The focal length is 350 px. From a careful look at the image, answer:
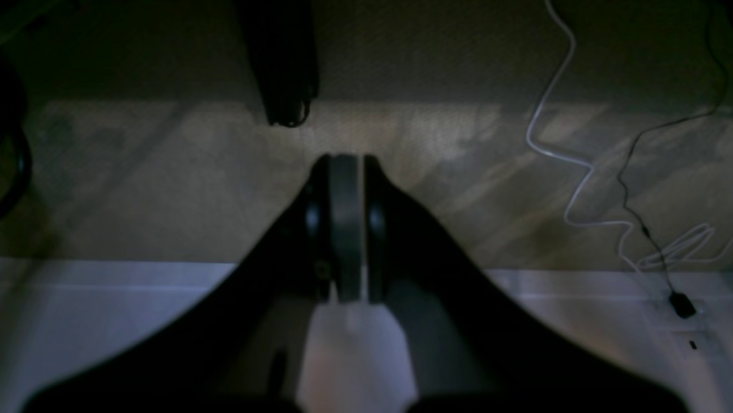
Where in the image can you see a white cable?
[540,104]

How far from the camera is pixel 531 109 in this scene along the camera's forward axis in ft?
2.067

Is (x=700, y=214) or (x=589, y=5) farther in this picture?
(x=700, y=214)

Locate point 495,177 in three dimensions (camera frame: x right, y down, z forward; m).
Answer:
(0.269, -0.060, 0.735)

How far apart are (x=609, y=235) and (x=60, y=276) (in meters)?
1.380

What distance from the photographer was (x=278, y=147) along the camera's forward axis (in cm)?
66.2

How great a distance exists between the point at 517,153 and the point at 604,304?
52.4 centimetres

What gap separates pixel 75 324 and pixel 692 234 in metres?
1.532

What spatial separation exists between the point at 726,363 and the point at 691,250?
0.280 metres

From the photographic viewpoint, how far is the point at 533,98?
614mm

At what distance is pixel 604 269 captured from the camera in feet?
3.217

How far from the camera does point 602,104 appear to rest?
62.8cm

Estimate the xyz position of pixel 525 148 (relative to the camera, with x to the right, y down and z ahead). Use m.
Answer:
(0.310, -0.112, 0.687)

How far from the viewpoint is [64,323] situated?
79.7cm

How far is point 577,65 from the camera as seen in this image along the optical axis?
57.9cm

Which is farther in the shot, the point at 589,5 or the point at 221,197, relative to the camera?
the point at 221,197

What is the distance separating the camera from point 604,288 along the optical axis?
3.071 ft

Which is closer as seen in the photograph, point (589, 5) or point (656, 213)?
point (589, 5)
